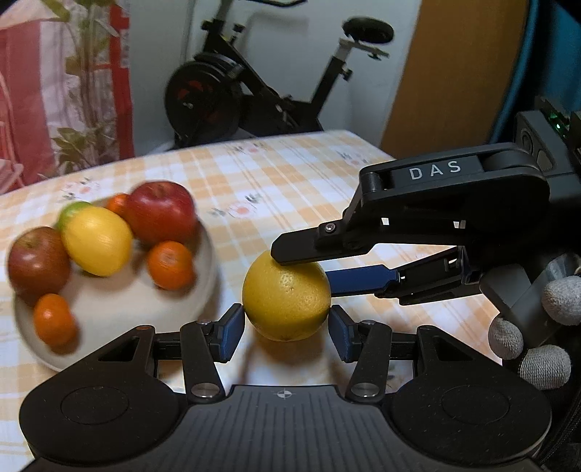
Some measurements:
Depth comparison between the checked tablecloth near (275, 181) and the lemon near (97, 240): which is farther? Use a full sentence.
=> Ranking the checked tablecloth near (275, 181) and the lemon near (97, 240) by depth, the farther comes out as the checked tablecloth.
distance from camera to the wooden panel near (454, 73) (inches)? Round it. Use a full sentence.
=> The depth of the wooden panel near (454, 73) is 20 inches.
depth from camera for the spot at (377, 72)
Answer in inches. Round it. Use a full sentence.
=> The z-distance from the camera to the spot at (377, 72) is 42 inches.
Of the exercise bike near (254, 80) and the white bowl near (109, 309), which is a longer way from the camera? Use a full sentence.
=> When the exercise bike near (254, 80) and the white bowl near (109, 309) are compared by camera distance, the farther is the exercise bike.
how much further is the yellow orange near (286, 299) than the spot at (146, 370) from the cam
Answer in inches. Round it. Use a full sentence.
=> Along the viewing axis, the yellow orange near (286, 299) lies beyond the spot at (146, 370) by 3 inches.
